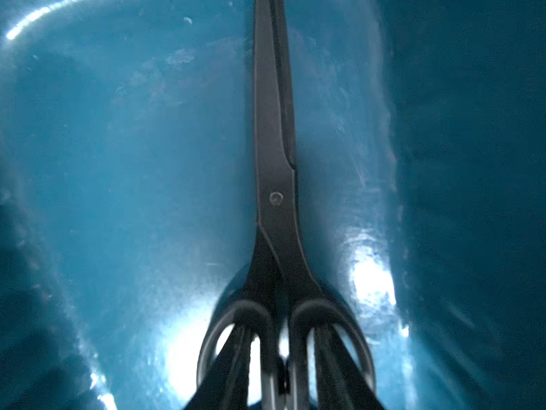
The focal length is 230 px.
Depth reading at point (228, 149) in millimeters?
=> 97
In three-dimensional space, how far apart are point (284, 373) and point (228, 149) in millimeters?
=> 93
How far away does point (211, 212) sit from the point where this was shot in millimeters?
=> 101
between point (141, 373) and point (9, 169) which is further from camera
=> point (141, 373)
